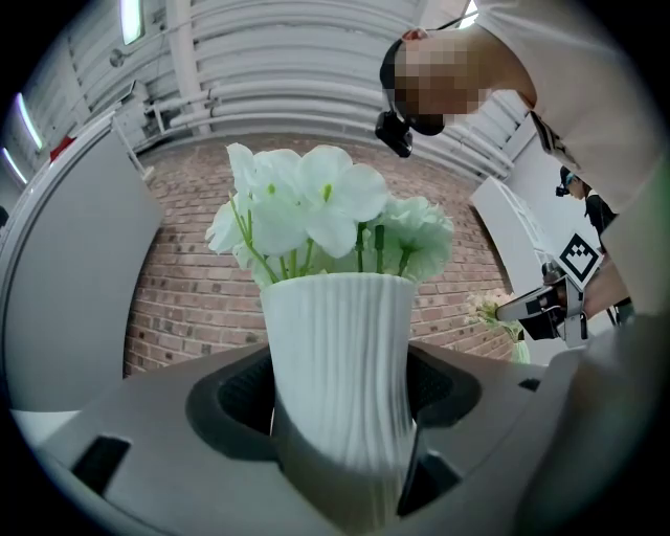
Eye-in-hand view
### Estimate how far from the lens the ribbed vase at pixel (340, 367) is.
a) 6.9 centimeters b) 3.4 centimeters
a)

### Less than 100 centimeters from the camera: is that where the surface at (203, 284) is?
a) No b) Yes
b)

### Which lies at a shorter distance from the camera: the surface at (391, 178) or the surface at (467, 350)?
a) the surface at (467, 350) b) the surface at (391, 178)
a)

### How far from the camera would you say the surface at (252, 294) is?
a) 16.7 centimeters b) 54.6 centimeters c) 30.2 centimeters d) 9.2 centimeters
b)

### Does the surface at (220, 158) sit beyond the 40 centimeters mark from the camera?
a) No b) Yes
b)

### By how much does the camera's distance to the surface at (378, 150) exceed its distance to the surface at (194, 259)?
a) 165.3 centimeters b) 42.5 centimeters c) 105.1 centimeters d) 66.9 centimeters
d)

